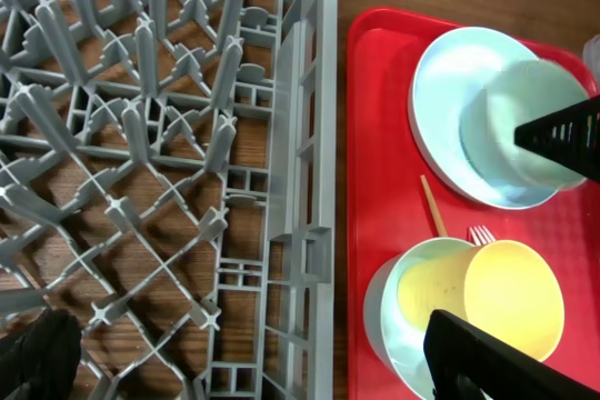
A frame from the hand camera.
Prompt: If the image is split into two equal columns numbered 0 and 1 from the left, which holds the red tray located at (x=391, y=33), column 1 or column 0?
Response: column 1

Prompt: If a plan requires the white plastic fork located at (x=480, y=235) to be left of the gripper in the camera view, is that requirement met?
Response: no

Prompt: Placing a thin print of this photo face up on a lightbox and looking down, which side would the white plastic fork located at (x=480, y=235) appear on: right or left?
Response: right

